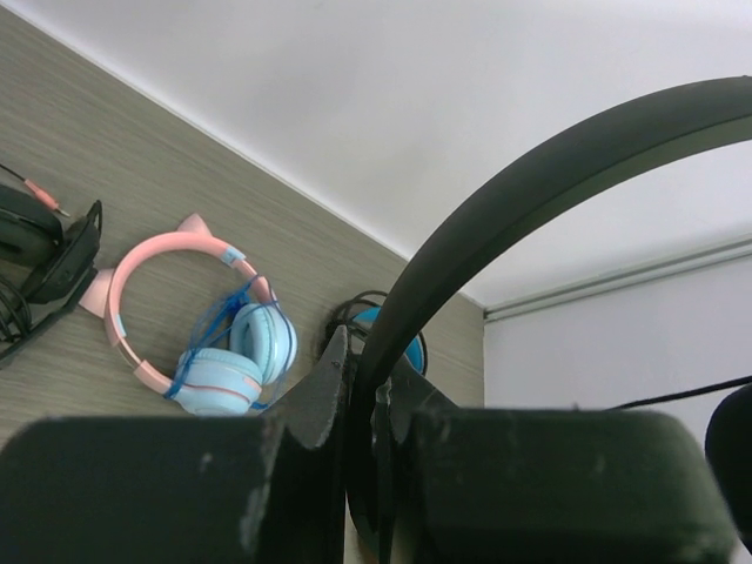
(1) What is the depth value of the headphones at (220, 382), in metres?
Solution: The depth is 0.442 metres.
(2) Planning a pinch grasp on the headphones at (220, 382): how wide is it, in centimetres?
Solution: I'd estimate 17.4 centimetres.
